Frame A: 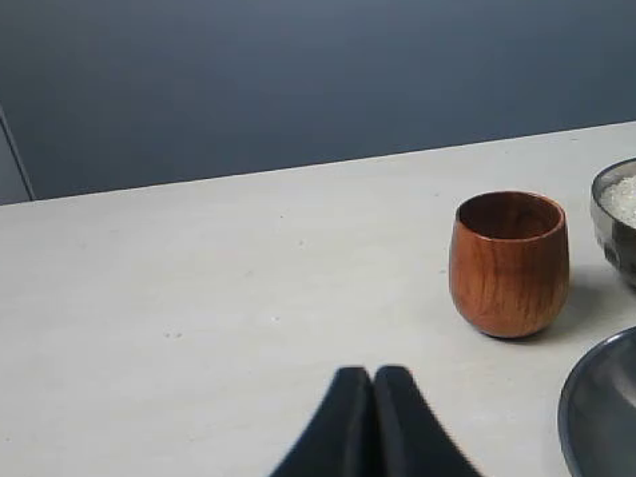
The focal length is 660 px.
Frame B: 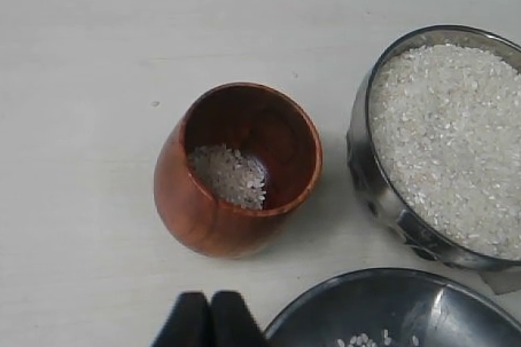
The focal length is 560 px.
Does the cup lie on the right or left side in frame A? Right
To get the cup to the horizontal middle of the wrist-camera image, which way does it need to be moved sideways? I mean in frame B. Right
